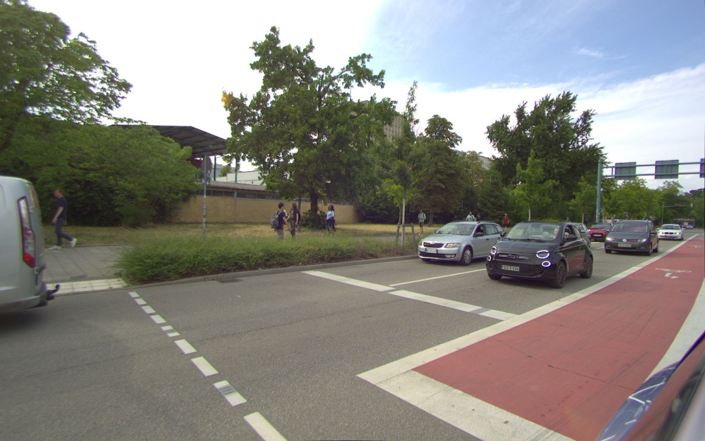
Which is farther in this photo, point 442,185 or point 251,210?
point 442,185

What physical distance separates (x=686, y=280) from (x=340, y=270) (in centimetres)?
887

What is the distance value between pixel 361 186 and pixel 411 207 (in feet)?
79.4

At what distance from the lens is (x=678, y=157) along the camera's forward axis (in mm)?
35118

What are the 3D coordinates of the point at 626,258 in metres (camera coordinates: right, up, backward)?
(11.24, -1.65, -14.66)

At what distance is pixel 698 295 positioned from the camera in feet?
24.3

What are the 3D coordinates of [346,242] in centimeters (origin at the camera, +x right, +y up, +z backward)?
(-3, -85, -1206)

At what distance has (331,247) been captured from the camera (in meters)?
11.4

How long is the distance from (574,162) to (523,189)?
3470 cm

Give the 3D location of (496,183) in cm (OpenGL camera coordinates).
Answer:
(1873, 394, -4576)

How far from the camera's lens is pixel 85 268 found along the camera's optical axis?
29.0ft

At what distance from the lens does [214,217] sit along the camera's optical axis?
95.7 feet

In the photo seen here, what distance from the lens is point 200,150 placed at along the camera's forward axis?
166 ft

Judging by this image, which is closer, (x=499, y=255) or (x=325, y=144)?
(x=499, y=255)

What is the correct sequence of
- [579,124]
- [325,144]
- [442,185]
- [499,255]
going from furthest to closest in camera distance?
1. [579,124]
2. [442,185]
3. [325,144]
4. [499,255]

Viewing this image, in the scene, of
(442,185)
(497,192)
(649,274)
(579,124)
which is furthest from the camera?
(579,124)

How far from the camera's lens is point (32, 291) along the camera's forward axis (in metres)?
4.62

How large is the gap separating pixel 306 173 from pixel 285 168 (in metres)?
2.10

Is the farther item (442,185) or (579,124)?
(579,124)

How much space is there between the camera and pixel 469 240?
12118 millimetres

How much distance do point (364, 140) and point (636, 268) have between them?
41.8 ft

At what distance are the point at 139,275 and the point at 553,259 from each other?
9.10 m

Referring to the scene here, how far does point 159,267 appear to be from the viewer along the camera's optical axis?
26.3 feet
